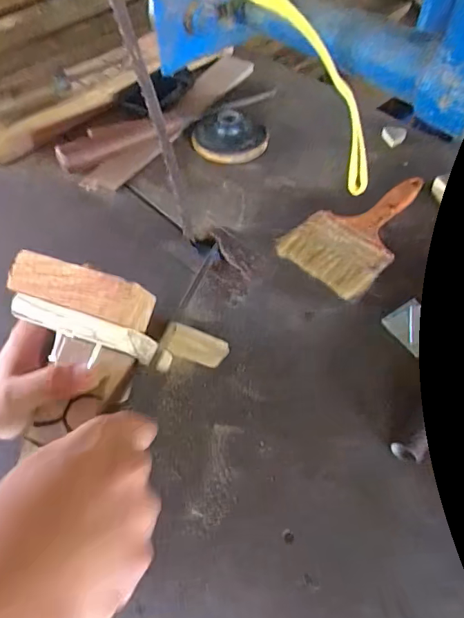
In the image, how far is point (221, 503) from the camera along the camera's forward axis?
0.310m

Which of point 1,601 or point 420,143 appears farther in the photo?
point 420,143

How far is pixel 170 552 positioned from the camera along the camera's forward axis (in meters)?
0.292

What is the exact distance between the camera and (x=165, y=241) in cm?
45.4

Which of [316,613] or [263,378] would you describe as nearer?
[316,613]

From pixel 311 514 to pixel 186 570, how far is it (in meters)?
0.091

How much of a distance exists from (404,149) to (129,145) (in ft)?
1.071

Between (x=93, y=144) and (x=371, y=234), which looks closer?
(x=371, y=234)

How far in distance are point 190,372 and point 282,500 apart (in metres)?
0.121

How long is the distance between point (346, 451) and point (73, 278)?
0.226m

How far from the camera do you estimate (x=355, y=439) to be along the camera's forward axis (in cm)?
33.0

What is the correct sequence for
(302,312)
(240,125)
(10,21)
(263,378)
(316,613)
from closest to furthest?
(316,613)
(263,378)
(302,312)
(240,125)
(10,21)

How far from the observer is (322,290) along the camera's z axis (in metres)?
0.404

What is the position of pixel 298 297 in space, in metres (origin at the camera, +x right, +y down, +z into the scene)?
(0.061, -0.010, 0.404)

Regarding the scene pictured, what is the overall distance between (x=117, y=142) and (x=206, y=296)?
0.243m

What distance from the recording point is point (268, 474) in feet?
1.047

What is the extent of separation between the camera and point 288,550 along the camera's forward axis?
0.293m

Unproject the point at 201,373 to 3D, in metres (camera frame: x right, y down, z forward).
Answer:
(-0.025, 0.053, 0.363)

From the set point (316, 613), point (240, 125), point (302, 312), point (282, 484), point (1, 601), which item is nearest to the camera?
point (1, 601)

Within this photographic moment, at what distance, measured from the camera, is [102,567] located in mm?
181

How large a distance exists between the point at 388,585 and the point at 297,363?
165 mm

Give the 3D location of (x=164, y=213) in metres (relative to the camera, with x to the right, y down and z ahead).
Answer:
(-0.071, -0.101, 0.465)

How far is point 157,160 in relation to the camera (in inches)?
20.05
